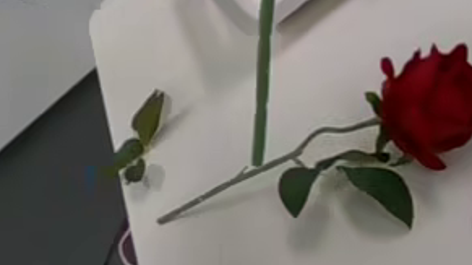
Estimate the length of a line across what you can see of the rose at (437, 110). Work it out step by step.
Actual span: about 6.9 cm
Endpoints: (410, 60), (458, 147)
Span in pixels = sqrt((458 - 410)^2 + (147 - 60)^2) = 99 px
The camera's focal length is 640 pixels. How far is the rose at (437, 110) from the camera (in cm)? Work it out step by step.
Distance = focal length * actual span / span in pixels = 640 * 6.9 / 99 = 44.6 cm
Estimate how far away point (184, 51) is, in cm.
78.3
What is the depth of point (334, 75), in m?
0.580
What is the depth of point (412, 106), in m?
0.427
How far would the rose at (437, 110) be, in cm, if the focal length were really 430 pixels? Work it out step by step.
Distance = focal length * actual span / span in pixels = 430 * 6.9 / 99 = 30.0 cm
